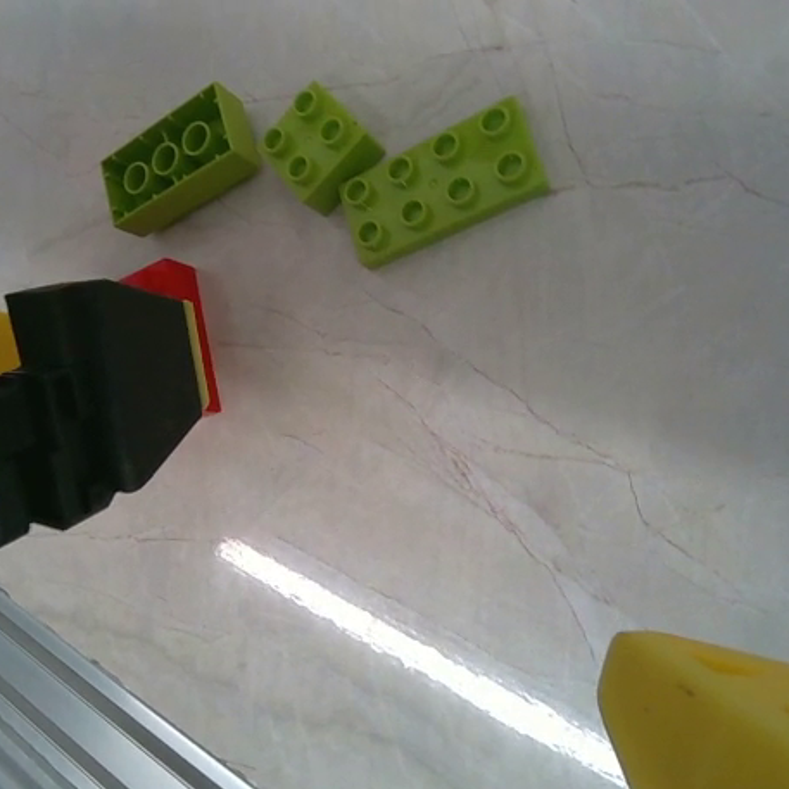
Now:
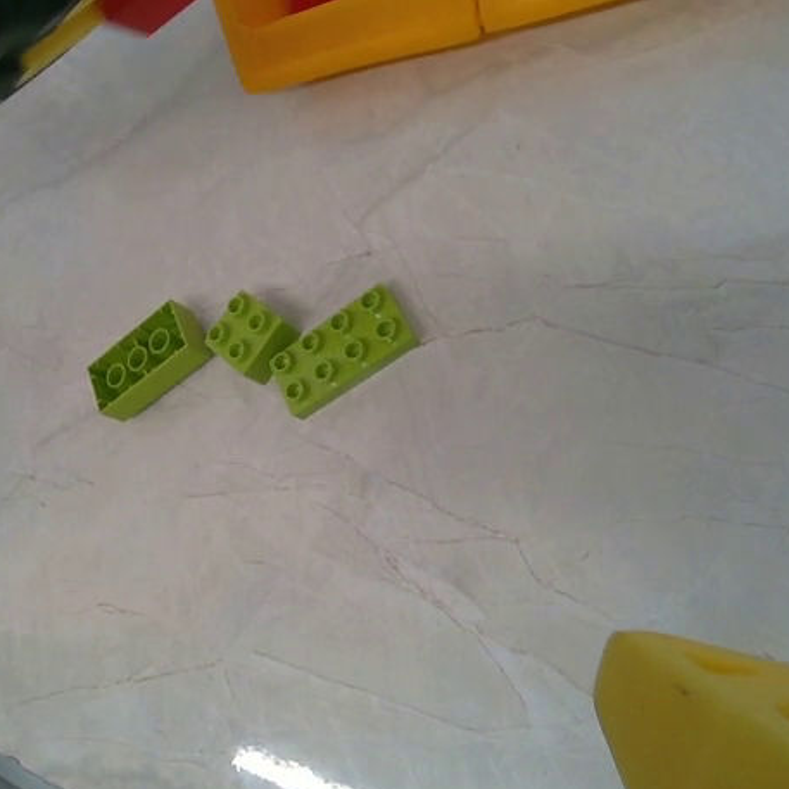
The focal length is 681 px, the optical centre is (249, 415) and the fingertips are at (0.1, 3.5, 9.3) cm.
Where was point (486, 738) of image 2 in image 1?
[538, 682]
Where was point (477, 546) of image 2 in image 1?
[575, 468]
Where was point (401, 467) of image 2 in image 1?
[493, 353]
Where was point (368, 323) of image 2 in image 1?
[487, 154]
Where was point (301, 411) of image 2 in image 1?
[373, 261]
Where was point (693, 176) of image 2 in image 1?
out of view
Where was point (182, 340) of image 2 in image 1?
[226, 143]
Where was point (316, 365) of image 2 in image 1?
[405, 202]
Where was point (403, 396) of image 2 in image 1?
[514, 261]
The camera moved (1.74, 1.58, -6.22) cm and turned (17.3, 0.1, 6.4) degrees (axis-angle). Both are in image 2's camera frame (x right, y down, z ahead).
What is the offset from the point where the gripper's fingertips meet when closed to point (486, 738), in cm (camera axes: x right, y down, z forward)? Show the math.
Match in image 1: (538, 682)
Lens distortion: small
Without the rotation = (538, 682) rotated by (-17.3, -0.1, -6.4) degrees = (635, 916)
Disparity in y = 916 - 738 = 178 px
Pixels from centre = 916 - 415 = 501 px
Depth = (focal length * move down - pixels from centre * move ahead) / disparity = (681 * 1.58 - 501 * (-6.22)) / 178 = (1075.98 - (-3116.22)) / 178 = 4192.2 / 178 = 23.6 cm
Right of the camera = (x - centre x) * depth / focal length = (486 - 249) * 23.6 / 681 = 8.2 cm
Down from the camera = (y - centre y) * depth / focal length = (738 - 415) * 23.6 / 681 = 11.2 cm
Offset = (right, down, depth) - fingertips = (8.2, 11.2, 23.6) - (0.1, 3.5, 9.3) = (8.1, 7.7, 14.3) cm
Between the fingers? no
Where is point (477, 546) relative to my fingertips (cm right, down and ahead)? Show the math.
Match in image 1: (575, 468)
Lens distortion: small
Without the rotation = (575, 468) rotated by (-17.3, -0.1, -6.4) degrees = (611, 645)
Disparity in x = 611 - 477 = 134 px
Pixels from centre = 611 - 249 = 362 px
Depth = (focal length * move right - pixels from centre * move ahead) / disparity = (681 * 1.74 - 362 * (-6.22)) / 134 = (1184.94 - (-2251.64)) / 134 = 3436.58 / 134 = 25.6 cm
Right of the camera = (x - centre x) * depth / focal length = (477 - 249) * 25.6 / 681 = 8.6 cm
Down from the camera = (y - centre y) * depth / focal length = (546 - 415) * 25.6 / 681 = 4.9 cm
Offset = (right, down, depth) - fingertips = (8.6, 4.9, 25.6) - (0.1, 3.5, 9.3) = (8.5, 1.4, 16.3) cm
Between the fingers? no
